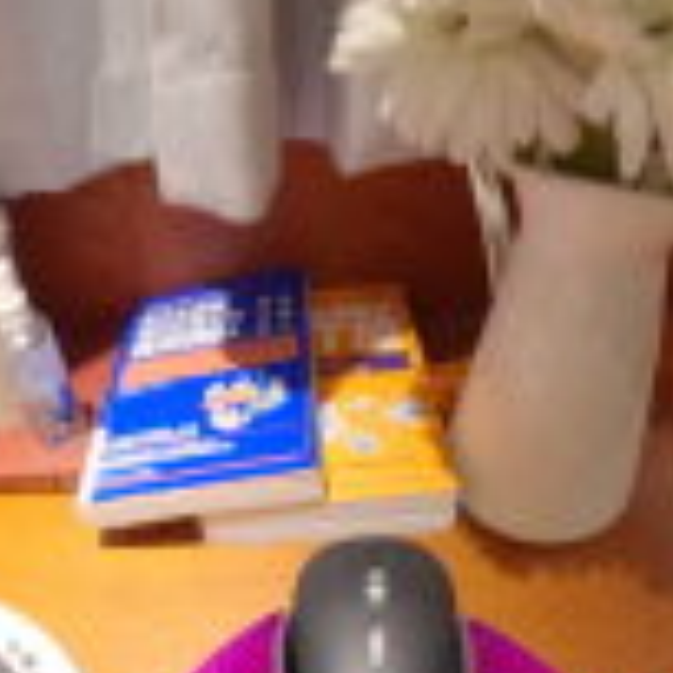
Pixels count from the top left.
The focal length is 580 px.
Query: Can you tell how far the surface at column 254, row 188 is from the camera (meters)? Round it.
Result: ~0.25 meters
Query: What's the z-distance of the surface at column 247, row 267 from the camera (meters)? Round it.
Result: ~0.46 meters
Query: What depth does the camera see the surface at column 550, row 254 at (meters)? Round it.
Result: ~0.24 meters
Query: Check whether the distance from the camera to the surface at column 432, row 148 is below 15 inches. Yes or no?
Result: Yes
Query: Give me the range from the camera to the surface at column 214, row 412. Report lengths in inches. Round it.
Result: ~13 inches
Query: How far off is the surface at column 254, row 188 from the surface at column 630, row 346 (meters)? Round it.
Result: ~0.19 meters
